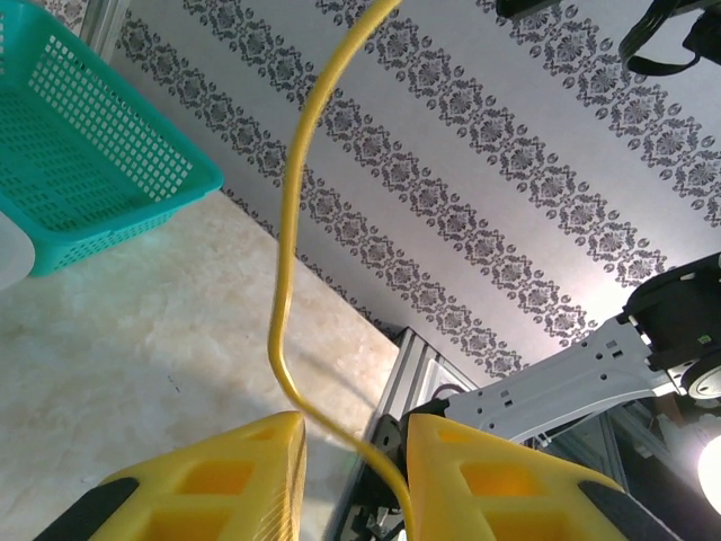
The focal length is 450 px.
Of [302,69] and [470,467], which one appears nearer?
[470,467]

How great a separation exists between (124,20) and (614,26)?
0.732 metres

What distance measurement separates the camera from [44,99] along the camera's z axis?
59.2cm

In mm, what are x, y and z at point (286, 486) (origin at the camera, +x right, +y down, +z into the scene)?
(-11, 35, 72)

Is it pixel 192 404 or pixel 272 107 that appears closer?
pixel 192 404

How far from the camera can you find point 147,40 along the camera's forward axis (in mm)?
727

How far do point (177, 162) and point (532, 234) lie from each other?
51.7 centimetres

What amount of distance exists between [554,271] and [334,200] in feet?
1.214

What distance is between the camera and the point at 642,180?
593 millimetres

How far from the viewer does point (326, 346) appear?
25.29 inches

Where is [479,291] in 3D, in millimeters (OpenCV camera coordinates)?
(209, 28, 735)

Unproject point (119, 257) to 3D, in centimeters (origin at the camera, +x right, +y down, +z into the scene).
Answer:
(-27.7, -2.0, 52.4)

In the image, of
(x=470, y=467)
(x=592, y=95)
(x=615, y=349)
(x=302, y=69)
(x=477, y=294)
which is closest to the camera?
(x=470, y=467)

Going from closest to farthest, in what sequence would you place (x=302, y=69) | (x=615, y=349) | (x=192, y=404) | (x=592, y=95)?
(x=615, y=349) → (x=192, y=404) → (x=592, y=95) → (x=302, y=69)

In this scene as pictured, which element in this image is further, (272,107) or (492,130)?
(272,107)

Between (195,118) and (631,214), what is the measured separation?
704 millimetres

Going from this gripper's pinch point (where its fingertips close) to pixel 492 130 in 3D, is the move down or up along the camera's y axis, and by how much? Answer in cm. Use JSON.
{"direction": "up", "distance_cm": 23.8}

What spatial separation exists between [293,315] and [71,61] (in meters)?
0.445

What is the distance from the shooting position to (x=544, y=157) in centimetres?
61.8

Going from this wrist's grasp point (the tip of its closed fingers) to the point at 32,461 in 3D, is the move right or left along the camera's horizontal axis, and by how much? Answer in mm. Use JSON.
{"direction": "left", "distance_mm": 256}

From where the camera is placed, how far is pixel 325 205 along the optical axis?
75.7 centimetres

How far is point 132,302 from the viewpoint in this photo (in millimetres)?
495

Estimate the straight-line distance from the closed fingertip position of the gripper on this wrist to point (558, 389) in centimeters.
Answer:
36.6

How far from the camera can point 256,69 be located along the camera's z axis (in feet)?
2.274

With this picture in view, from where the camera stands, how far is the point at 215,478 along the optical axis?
0.238 ft

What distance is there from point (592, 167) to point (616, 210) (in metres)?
0.072

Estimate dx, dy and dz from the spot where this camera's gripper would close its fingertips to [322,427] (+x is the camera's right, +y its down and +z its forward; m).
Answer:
(-0.038, 0.154, 0.450)
